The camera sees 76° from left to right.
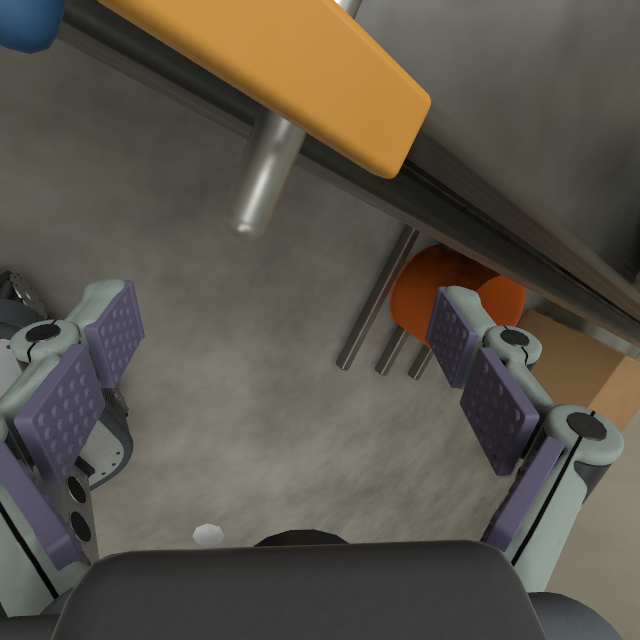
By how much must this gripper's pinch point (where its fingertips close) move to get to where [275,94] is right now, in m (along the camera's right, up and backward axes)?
(0.001, 0.045, 0.055)

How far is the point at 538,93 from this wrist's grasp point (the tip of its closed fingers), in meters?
0.187

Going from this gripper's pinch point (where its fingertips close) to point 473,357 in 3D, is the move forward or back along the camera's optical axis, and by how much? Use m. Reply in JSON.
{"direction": "back", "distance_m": 0.018}

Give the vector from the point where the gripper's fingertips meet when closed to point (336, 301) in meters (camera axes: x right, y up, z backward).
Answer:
(0.066, 0.061, -1.240)

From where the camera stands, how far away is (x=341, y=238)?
1.267 m

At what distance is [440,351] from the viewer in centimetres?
13.8

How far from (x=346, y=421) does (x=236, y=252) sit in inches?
37.12

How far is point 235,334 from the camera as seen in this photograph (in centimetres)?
122.7

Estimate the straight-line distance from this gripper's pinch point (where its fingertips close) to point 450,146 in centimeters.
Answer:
13.3

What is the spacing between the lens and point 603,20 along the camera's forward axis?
21.4 centimetres

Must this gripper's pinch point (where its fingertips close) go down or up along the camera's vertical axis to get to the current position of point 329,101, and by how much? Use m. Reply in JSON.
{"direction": "up", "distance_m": 0.047}

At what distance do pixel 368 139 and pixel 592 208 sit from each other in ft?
0.892

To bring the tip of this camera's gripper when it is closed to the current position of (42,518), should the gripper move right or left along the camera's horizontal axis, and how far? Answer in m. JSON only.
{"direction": "left", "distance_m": 0.034}

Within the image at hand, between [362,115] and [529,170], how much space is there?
18.5 centimetres

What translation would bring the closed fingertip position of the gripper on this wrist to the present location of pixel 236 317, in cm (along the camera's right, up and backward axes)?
(-23.6, 0.6, -106.1)

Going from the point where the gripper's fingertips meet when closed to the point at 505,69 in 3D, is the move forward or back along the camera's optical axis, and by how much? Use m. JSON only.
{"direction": "forward", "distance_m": 0.055}

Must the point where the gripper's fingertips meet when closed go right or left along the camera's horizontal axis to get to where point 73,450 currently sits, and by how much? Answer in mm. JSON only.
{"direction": "left", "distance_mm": 48}

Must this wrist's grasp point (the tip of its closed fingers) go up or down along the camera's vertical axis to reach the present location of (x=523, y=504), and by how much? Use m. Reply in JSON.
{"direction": "down", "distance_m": 0.035}

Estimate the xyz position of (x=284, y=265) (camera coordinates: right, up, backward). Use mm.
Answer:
(-105, 161, -1204)

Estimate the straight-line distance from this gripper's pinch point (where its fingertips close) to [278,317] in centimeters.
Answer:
114.9
